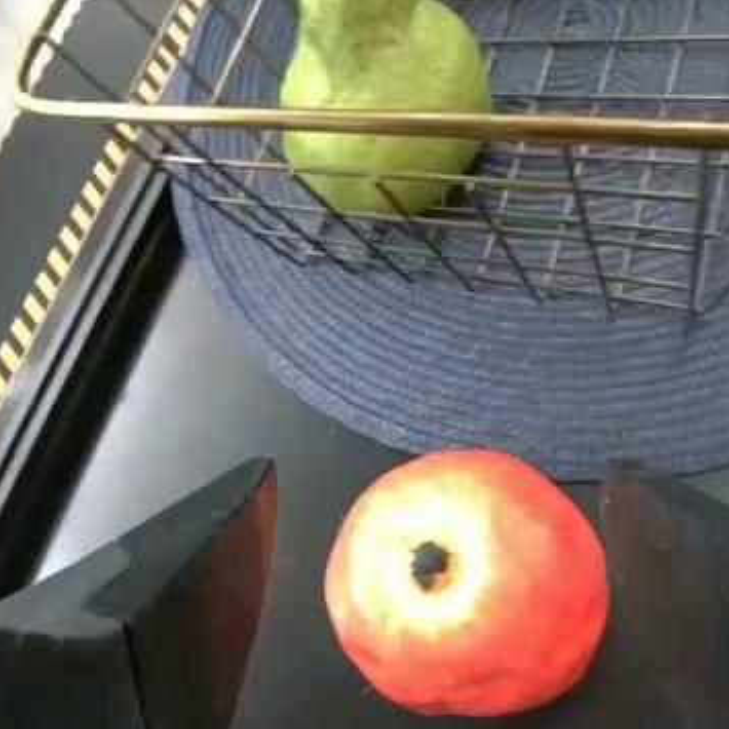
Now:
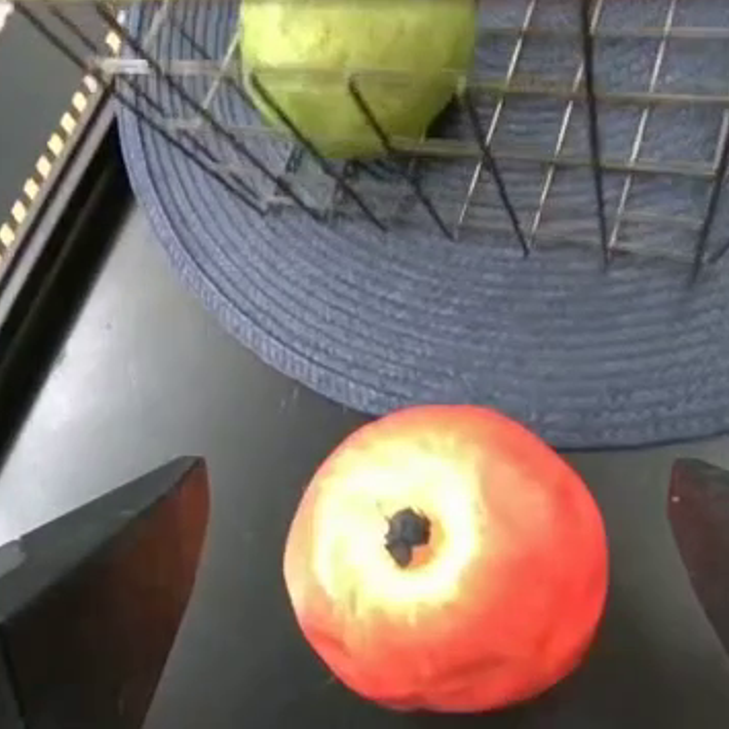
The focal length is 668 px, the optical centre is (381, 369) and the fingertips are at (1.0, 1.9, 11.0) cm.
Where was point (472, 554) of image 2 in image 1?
[485, 581]
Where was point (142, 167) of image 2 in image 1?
[194, 225]
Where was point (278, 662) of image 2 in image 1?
[325, 671]
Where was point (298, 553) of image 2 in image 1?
[337, 579]
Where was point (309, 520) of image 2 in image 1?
[345, 551]
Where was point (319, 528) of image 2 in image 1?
[354, 558]
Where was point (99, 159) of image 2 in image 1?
[155, 216]
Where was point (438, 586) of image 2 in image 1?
[456, 608]
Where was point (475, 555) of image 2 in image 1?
[487, 582]
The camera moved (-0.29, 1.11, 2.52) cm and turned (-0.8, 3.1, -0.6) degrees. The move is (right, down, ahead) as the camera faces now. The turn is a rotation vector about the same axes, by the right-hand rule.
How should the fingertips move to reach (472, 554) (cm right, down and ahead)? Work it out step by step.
Match in image 1: (485, 581)
Lens distortion: small
Without the rotation = (485, 581) rotated by (0.8, -3.1, 0.6) degrees = (446, 570)
Shift in x = 446 − 472 = -26 px
Pixels from centre = 446 − 381 = 65 px
Depth = (focal length × move right − pixels from centre × move ahead) ÷ shift = (668 × (-0.29) − 65 × 2.52) ÷ (-26) = (-193.72 − 163.8) ÷ (-26) = -357.52 ÷ (-26) = 13.8 cm
Right of the camera = (x − centre x) × depth ÷ focal length = (472 − 381) × 13.8 ÷ 668 = 1.9 cm
Down from the camera = (y − centre y) × depth ÷ focal length = (554 − 369) × 13.8 ÷ 668 = 3.8 cm
Offset = (right, down, depth) − fingertips = (1.9, 3.8, 13.8) − (1.0, 1.9, 11.0) = (0.9, 1.9, 2.8) cm
If I closed now, would that point be between the fingertips? no
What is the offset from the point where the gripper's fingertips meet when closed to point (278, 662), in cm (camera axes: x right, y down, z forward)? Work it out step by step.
Match in image 1: (325, 671)
Lens distortion: small
Without the rotation = (325, 671) rotated by (0.8, -3.1, 0.6) degrees = (286, 661)
Shift in x = 286 − 278 = 8 px, too small to triangulate
Depth ≈ 20.1 cm
Right of the camera = (x − centre x) × depth ÷ focal length = (278 − 381) × 20.1 ÷ 668 = -3.1 cm
Down from the camera = (y − centre y) × depth ÷ focal length = (662 − 369) × 20.1 ÷ 668 = 8.8 cm
Offset = (right, down, depth) − fingertips = (-3.1, 8.8, 20.1) − (1.0, 1.9, 11.0) = (-4.1, 6.9, 9.1) cm
If I closed now, would that point be between the fingertips? no
